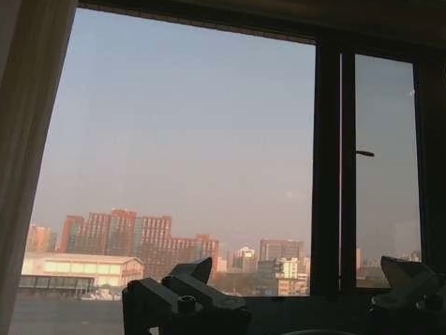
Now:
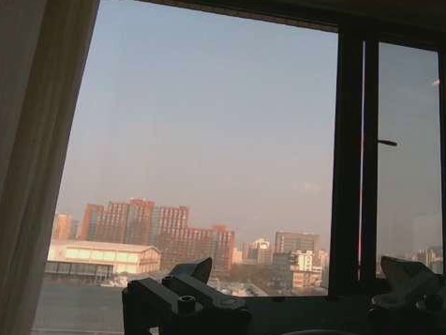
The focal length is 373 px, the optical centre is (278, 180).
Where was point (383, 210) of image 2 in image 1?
[364, 217]
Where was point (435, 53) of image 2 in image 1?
[410, 65]
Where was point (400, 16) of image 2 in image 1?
[375, 28]
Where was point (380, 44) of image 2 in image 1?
[357, 56]
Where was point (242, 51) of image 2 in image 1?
[221, 63]
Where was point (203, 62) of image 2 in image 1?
[183, 74]
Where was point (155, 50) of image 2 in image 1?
[134, 63]
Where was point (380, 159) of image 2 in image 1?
[358, 169]
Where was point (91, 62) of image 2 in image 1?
[70, 75]
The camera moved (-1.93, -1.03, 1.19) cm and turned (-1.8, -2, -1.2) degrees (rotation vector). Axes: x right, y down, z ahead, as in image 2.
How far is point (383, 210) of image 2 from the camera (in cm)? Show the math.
In image 1: (364, 217)
Lens distortion: small
Without the rotation = (364, 217) rotated by (1.8, 2, 1.2) degrees = (377, 207)
Parallax in x = 377 − 383 = -6 px, too small to triangulate
Depth by eye ≈ 129.3 cm
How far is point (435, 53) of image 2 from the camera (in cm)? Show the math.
In image 1: (410, 65)
Lens distortion: small
Without the rotation = (410, 65) rotated by (1.8, 2, 1.2) degrees = (429, 53)
Parallax in x = 429 − 435 = -6 px, too small to triangulate
Depth by eye ≈ 144.4 cm
